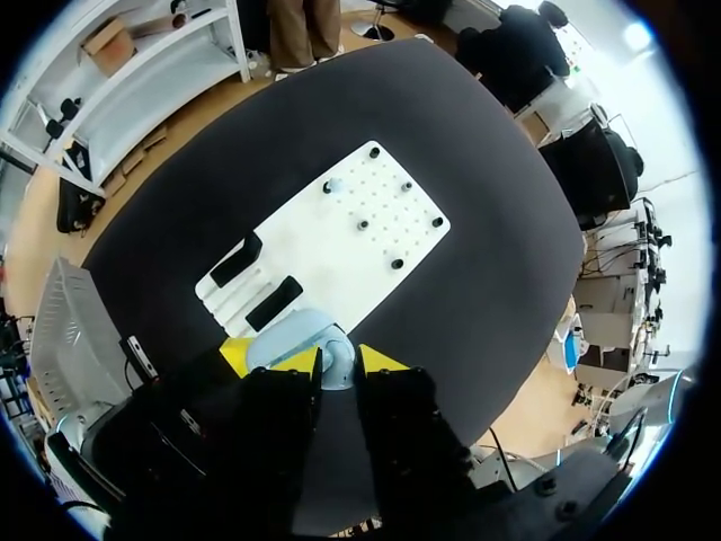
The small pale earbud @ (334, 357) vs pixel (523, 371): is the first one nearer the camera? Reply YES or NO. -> YES.
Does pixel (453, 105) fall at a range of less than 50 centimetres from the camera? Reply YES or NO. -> YES.
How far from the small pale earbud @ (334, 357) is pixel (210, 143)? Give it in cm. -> 32.0
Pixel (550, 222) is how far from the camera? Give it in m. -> 0.355
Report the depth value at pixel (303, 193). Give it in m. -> 0.269
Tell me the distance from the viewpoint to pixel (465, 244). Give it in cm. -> 30.7
